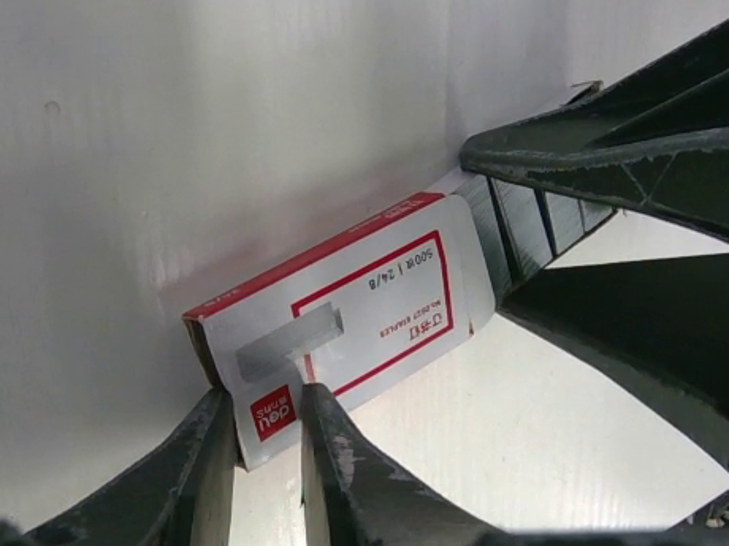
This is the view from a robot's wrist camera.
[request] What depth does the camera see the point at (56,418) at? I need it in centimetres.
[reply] The depth is 12.2 cm.
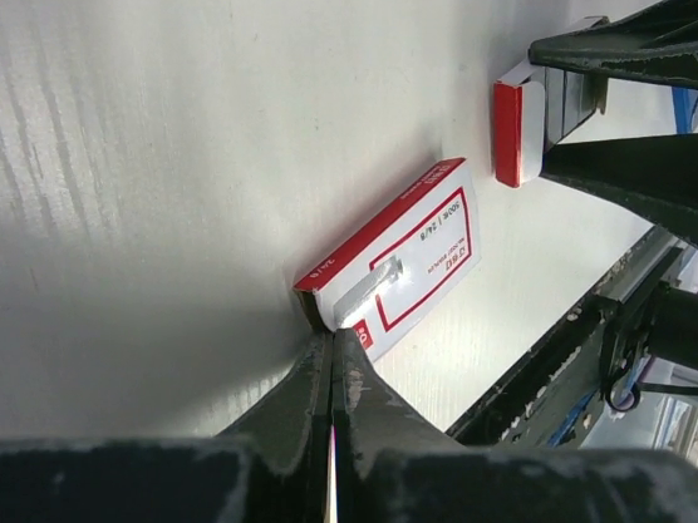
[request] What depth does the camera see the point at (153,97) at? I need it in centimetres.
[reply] The depth is 9.7 cm.
